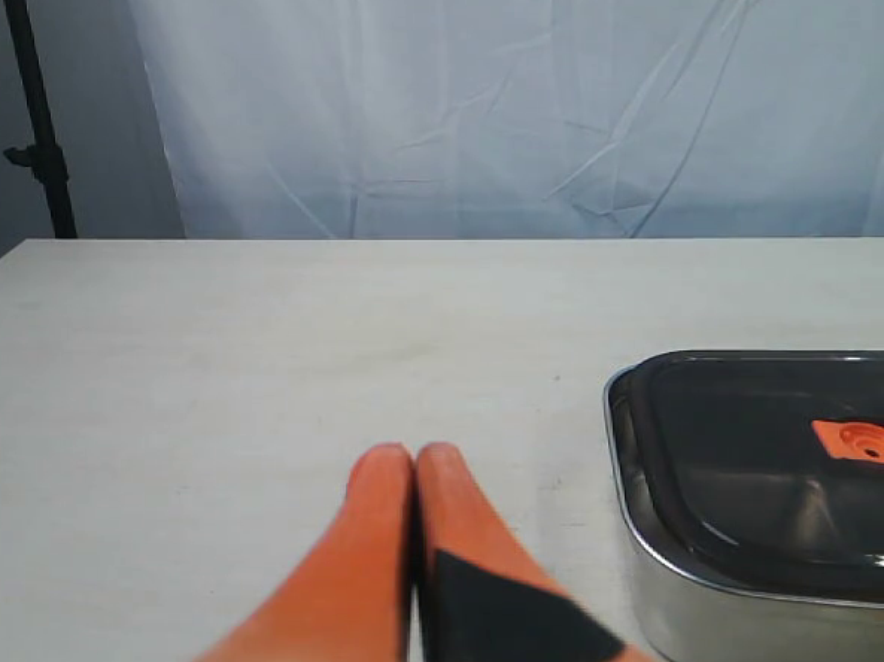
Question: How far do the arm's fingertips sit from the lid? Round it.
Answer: 25 centimetres.

